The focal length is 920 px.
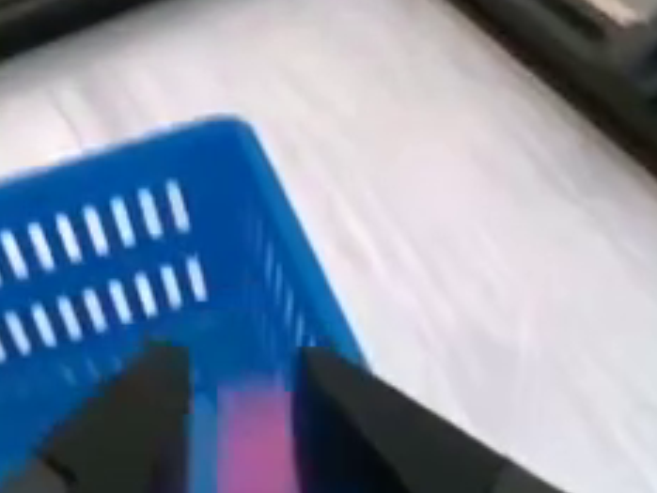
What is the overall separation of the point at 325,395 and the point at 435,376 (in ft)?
0.559

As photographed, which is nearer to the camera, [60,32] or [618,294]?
[618,294]

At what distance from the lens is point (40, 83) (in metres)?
0.344

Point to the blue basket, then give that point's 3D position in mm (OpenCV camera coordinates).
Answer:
(52, 291), at (-73, 12, 233)

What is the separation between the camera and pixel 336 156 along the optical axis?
31.7cm

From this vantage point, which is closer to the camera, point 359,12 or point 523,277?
point 523,277

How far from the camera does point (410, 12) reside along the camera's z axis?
0.372 m

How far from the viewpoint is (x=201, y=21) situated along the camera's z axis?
0.372 metres

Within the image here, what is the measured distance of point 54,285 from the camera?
0.764 feet

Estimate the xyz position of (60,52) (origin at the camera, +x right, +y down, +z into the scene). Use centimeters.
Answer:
(-10.8, -7.9, 35.6)

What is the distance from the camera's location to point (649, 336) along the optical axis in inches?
10.53

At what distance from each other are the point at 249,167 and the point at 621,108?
5.83 inches

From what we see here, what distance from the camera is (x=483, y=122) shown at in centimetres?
32.8

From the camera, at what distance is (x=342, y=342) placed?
7.33 inches

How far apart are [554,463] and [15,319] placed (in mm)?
146

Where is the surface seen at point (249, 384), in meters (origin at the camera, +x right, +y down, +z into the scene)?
(-0.022, 0.037, 0.247)

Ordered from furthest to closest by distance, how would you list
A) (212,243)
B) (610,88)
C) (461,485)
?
(610,88) > (212,243) > (461,485)

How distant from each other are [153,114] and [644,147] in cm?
16.4
